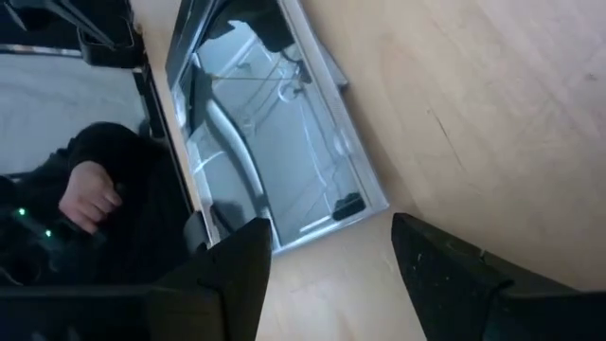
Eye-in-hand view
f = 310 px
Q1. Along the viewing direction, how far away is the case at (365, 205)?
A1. 11.4 cm

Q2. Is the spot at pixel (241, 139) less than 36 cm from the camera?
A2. yes

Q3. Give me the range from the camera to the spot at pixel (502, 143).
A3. 8.1 cm

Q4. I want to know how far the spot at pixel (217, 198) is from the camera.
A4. 20.5 cm

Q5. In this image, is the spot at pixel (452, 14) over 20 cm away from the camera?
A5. no

